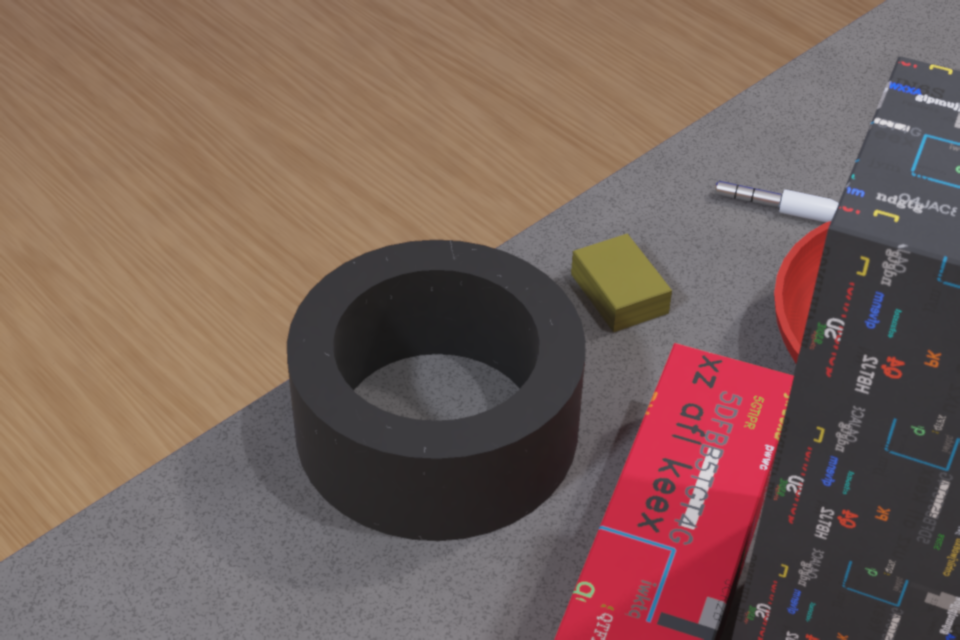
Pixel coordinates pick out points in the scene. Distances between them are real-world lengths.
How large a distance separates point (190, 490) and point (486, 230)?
1.44 m

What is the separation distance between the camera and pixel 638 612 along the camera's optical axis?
0.52 metres

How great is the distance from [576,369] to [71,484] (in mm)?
1256

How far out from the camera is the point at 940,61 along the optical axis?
788 mm

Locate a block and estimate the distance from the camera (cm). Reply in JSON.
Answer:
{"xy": [621, 282], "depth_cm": 65.5}

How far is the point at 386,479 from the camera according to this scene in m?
0.56

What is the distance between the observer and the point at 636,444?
0.56 metres

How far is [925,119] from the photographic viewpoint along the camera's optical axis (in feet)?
1.29

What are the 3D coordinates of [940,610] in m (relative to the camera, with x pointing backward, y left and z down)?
(-0.441, -0.128, 0.081)

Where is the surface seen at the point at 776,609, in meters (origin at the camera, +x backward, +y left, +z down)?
(-0.471, -0.088, 0.086)

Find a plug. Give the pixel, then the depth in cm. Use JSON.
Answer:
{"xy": [784, 201], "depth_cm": 70.0}

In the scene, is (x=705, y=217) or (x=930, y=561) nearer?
(x=930, y=561)

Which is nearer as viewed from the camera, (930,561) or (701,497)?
(930,561)

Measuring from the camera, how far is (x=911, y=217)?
0.37 m

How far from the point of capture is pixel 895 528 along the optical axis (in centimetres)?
42.6

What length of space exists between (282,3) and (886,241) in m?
2.08

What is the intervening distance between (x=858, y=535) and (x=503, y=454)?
154mm

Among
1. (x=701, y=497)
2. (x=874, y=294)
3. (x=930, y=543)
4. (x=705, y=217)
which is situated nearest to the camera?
(x=874, y=294)

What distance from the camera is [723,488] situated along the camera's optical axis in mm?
551
